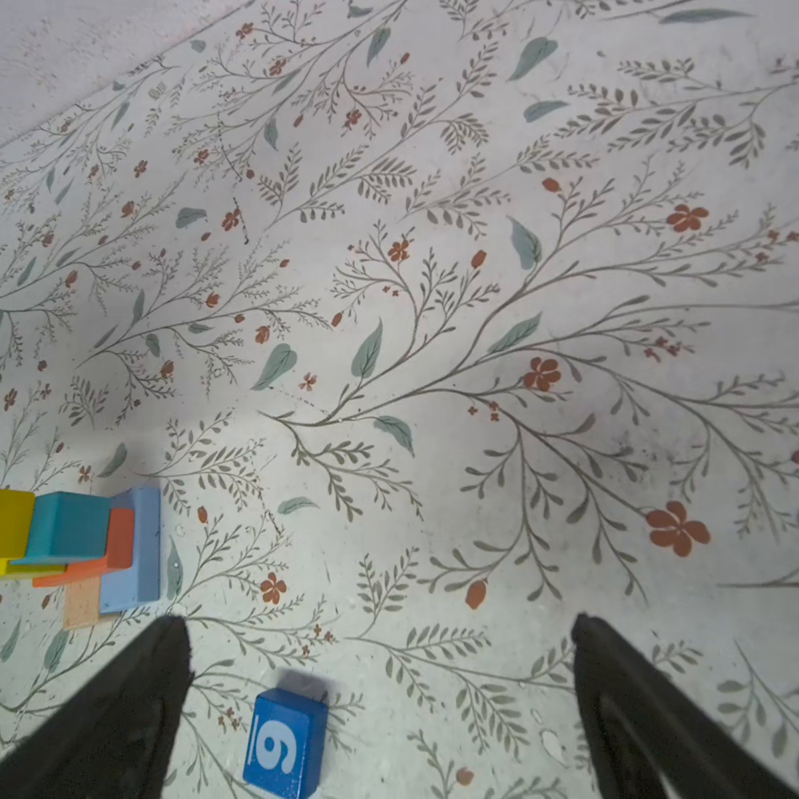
Which lies at a smaller distance from the gripper's fingertips, the light blue block at [72, 517] or the blue cube at [289, 720]?
(1) the blue cube (2) the light blue block
1
Can you say whether the orange block at [116, 561] must move left to come in line with the gripper, which is not moving?
(1) Yes (2) No
2
If you start at the blue cube at [289, 720] and move toward the orange block at [116, 561] in the picture, do you go down or up?
(1) down (2) up
2
